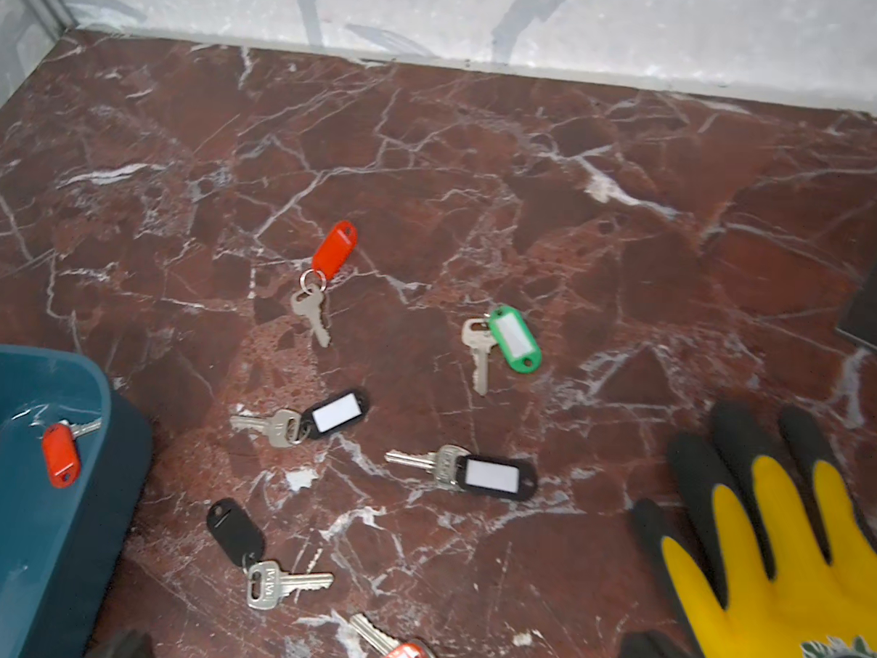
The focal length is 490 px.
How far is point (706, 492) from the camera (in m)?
0.248
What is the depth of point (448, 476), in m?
0.302
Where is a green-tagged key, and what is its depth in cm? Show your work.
Pixel: (509, 328)
Edges: (496, 307), (533, 371)
Apparent size = √((533 − 496)² + (371 − 307)²) = 74 px
Actual size ≈ 4.8 cm
Depth = focal length × actual size ÷ apparent size = 490 × 4.8 ÷ 74 = 31.8 cm
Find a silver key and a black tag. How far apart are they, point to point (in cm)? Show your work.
Silver key: at (271, 582), depth ≈ 29.7 cm
Black tag: at (233, 528), depth ≈ 31.4 cm
Difference in the image plane ≈ 3.8 cm
Depth difference = 31.4 − 29.7 = 1.7 cm
Straight-line distance = √(difference in the image plane² + depth difference²) = √(3.8² + 1.7²) = 4.2 cm
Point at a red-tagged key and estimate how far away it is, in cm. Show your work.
Pixel: (329, 256)
Edges: (319, 272), (352, 225)
Apparent size = √((352 − 319)² + (272 − 225)²) = 57 px
Actual size ≈ 4.4 cm
Depth = focal length × actual size ÷ apparent size = 490 × 4.4 ÷ 57 = 37.8 cm
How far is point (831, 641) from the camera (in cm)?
21.4
